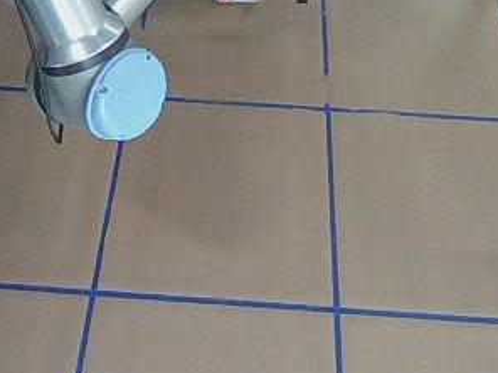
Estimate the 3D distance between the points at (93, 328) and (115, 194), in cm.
24.2
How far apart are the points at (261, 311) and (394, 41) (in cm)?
66.8
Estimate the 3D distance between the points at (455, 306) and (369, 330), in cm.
15.1
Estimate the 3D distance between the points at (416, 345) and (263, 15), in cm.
74.7
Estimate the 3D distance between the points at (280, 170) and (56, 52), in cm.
55.6
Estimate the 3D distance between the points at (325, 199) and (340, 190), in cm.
3.5
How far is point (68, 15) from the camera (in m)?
0.71
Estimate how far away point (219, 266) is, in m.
1.05
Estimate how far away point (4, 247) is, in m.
1.07
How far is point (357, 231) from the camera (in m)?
1.09
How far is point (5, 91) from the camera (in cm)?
126.1
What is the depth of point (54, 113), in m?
0.81
